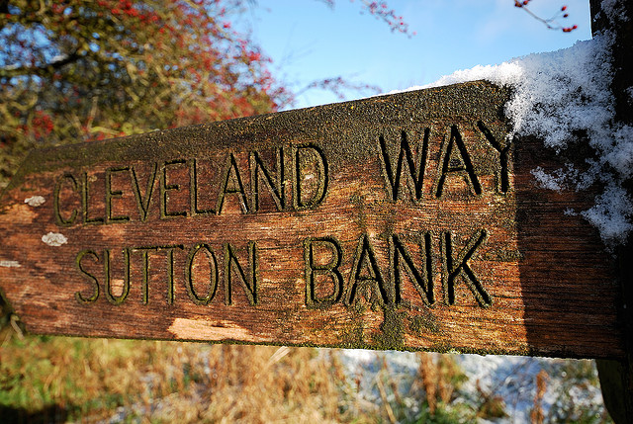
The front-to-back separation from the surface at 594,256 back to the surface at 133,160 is 14.5 cm.
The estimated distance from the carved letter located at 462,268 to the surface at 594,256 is 7.5 cm.
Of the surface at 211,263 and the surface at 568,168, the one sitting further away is the surface at 211,263.
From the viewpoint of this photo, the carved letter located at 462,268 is 30.8 cm away.
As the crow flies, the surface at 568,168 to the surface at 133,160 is 34.4 cm.
